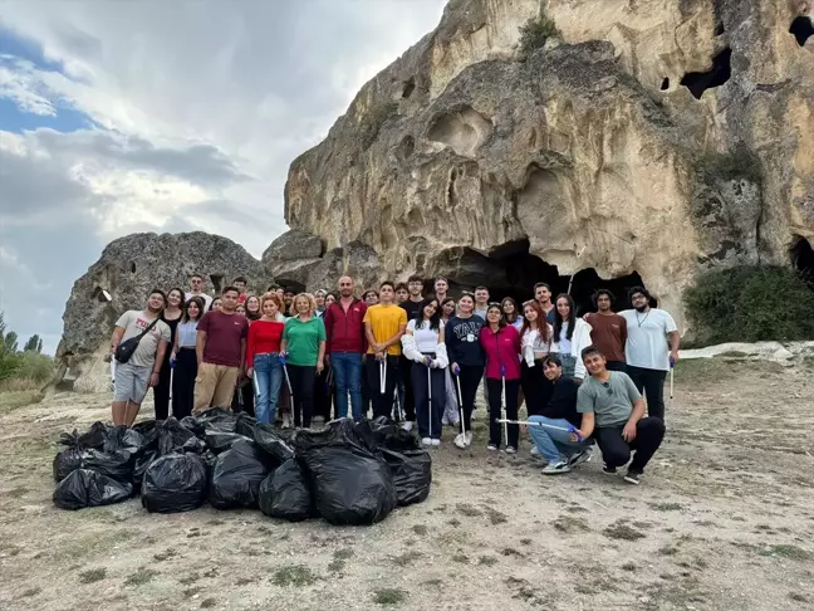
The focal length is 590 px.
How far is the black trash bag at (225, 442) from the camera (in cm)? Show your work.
Endpoints: (204, 436), (252, 440)
True size ≈ 39.8 cm
Size in the image = √((252 − 204)² + (440 − 436)²) = 48 px
Distance = focal length × true size / size in the image = 590 × 39.8 / 48 = 489.2 cm
